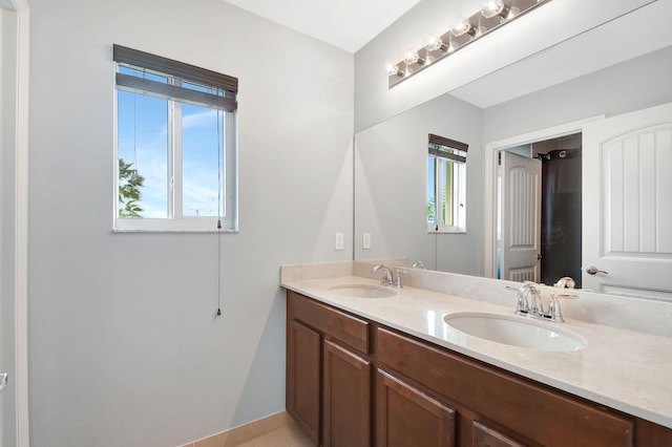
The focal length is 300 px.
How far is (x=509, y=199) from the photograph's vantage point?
4.62 ft

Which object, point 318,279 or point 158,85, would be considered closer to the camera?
point 158,85

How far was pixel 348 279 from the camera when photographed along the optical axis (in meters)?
2.05

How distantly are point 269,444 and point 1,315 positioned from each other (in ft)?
4.57

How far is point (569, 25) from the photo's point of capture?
1.17 m

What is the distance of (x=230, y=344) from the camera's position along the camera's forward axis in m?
1.73

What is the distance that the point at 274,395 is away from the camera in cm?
187

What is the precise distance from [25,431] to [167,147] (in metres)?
1.37

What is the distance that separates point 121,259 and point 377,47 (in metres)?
1.97

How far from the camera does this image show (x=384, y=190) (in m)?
2.06

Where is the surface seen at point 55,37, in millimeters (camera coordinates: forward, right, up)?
(1320, -1221, 810)

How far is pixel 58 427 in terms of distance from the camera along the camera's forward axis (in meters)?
1.32

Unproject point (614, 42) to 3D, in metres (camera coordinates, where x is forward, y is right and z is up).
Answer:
(1.08, 0.99, 0.64)

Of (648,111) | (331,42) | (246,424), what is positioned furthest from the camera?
(331,42)

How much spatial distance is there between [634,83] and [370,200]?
1386 mm

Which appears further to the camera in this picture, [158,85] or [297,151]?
[297,151]

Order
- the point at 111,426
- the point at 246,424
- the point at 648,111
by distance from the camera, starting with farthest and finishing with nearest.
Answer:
the point at 246,424 > the point at 111,426 > the point at 648,111

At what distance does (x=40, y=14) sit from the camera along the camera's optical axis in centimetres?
129

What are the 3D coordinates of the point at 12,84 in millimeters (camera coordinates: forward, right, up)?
(1138, -1213, 521)

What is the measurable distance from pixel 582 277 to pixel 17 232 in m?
2.16

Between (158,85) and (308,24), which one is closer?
(158,85)

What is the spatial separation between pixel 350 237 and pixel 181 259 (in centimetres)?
111

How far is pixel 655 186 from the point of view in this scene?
3.19 feet
